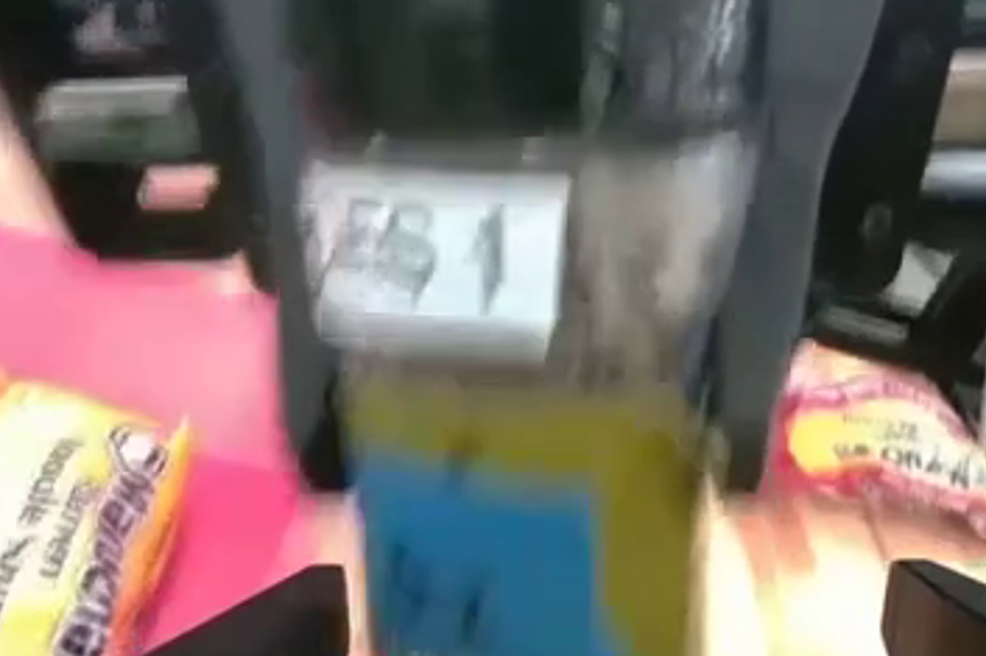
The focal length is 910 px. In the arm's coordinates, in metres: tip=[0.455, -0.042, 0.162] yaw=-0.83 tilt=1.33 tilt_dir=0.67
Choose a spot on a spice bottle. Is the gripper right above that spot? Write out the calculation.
Spice bottle: pixel (523, 540)
Spot straight below the gripper: (633, 604)
Gap right in the picture ≈ -0.018 m
Gap up in the picture ≈ -0.016 m (measured parallel to the ground, though from here the point appears above the landing spot)
Picture right, in the arm's axes = (cos(yaw), sin(yaw)) = (cos(-0.83), sin(-0.83)) = (0.675, -0.738)
Picture up, in the arm's axes = (-sin(yaw), cos(yaw)) = (0.738, 0.675)
Move = gap right × picture right + gap up × picture up = -0.018 × (0.675, -0.738) + (-0.016) × (0.738, 0.675) = (-0.024, 0.002) m
Target = tip + move = (0.455, -0.042) + (-0.024, 0.002) = (0.431, -0.040) m
Distance to move = √((-0.024)² + 0.002²) = 0.024 m
Lined up (within 0.02 m)? 0.024 ≥ 0.02, so no
